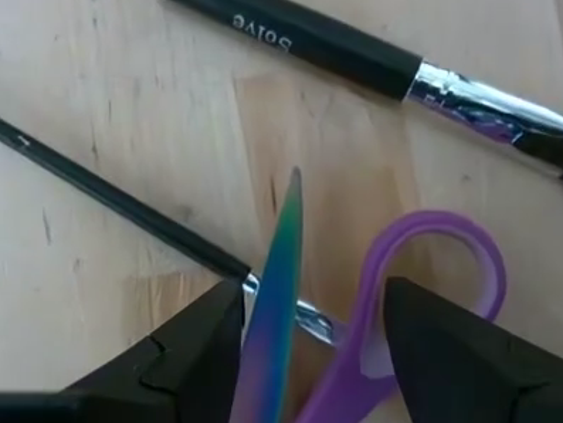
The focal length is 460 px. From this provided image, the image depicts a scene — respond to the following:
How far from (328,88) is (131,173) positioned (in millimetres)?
56

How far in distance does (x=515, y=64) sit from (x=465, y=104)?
0.069ft

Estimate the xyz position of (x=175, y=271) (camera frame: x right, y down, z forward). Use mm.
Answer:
(-28, 16, 121)

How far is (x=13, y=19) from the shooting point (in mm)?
121

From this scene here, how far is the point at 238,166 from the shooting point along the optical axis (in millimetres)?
120

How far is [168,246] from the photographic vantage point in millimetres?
121

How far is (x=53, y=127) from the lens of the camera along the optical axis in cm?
12.2

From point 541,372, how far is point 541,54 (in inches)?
3.46

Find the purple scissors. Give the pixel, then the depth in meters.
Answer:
(434,222), 0.115 meters

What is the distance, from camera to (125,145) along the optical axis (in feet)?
0.398

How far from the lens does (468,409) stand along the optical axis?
70mm

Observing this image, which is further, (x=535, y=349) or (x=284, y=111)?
(x=284, y=111)

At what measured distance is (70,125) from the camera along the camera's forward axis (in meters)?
0.122

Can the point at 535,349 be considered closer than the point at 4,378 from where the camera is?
Yes

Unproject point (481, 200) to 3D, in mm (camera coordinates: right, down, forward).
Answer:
(51, -3, 119)

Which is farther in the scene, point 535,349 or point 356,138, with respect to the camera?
point 356,138

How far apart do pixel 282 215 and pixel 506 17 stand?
0.076 m

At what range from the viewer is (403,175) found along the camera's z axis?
0.391 ft
